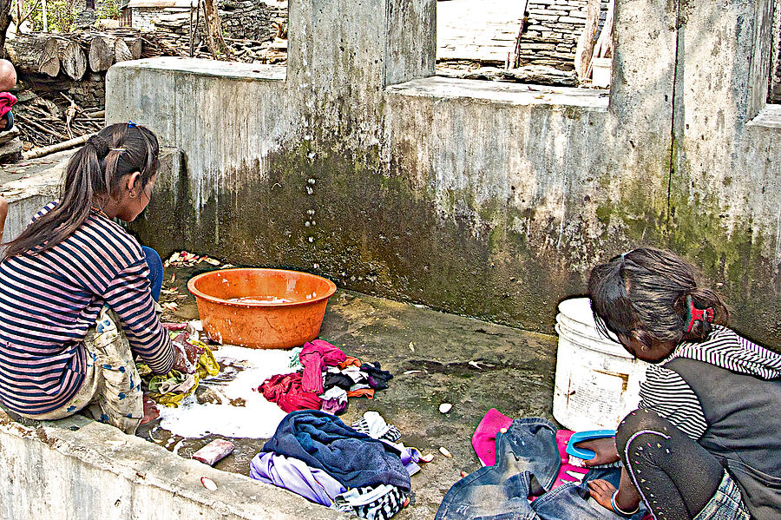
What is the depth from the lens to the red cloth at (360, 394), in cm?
398.6
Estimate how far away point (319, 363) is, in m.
4.152
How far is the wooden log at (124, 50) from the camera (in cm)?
1028.9
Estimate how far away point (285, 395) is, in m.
3.865
